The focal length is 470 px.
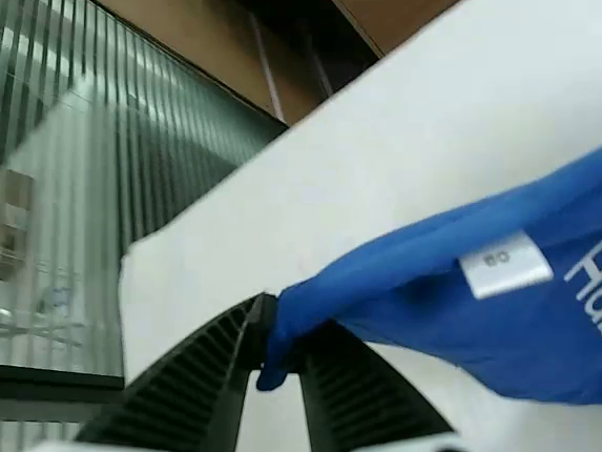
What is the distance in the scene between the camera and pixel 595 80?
0.365 metres

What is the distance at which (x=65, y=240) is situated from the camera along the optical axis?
28.77 inches

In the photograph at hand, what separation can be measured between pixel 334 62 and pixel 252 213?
4.495 ft

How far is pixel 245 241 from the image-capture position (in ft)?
1.799

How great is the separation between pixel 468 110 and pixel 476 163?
5.4 centimetres

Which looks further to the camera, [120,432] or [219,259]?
[219,259]

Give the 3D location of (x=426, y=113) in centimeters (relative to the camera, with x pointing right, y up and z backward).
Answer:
(11.8, 10.6, -45.1)

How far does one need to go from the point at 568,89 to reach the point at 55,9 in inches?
38.19

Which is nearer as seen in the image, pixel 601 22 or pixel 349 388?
pixel 349 388

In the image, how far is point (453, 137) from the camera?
1.393 ft

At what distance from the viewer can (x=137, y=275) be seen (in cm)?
65.8

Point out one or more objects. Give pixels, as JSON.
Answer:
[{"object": "blue shirt", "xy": [471, 300]}]

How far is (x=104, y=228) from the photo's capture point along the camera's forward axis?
2.600ft

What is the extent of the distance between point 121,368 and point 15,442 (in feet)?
0.499

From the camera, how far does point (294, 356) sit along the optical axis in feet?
0.400

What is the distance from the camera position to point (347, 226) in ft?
1.526

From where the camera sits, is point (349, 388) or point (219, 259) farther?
point (219, 259)

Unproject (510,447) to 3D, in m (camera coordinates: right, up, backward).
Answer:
(0.143, -0.151, -0.322)
